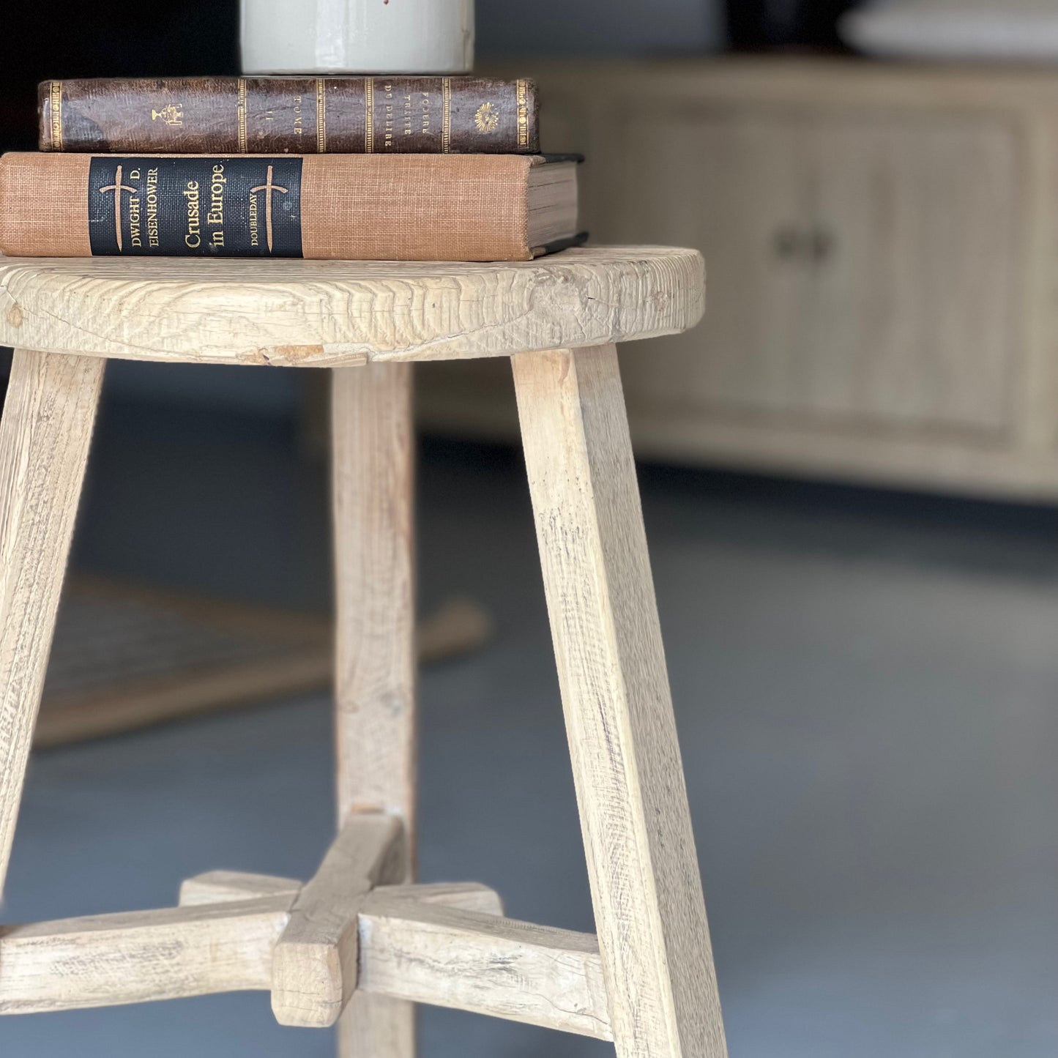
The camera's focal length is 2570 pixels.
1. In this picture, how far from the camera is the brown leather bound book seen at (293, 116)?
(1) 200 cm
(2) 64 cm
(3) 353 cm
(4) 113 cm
4
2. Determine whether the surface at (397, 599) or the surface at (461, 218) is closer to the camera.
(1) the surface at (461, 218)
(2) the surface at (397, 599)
1
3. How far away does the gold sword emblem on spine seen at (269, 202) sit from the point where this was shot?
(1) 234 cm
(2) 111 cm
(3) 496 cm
2
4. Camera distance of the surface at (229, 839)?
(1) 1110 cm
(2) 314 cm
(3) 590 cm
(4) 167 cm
4
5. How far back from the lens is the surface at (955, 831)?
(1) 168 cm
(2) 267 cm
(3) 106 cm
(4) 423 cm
1
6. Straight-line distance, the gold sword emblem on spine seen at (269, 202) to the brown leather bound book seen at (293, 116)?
5 cm
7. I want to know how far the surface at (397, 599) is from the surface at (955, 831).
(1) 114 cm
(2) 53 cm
2
